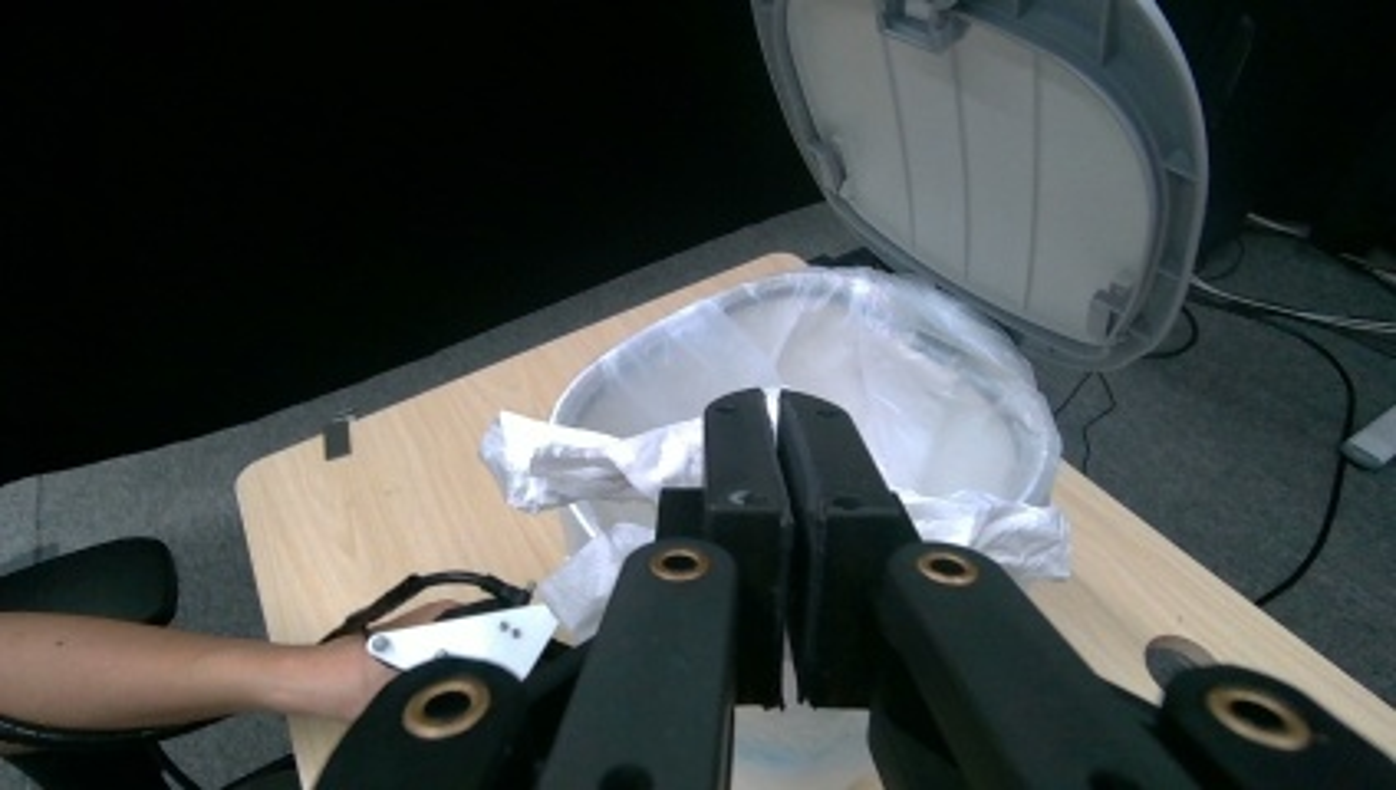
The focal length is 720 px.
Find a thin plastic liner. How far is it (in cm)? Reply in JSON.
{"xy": [851, 337], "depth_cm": 39.0}
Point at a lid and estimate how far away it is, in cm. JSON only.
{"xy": [995, 116], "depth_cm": 24.6}
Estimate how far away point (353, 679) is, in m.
0.41
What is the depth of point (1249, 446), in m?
1.48
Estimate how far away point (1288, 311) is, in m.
1.74
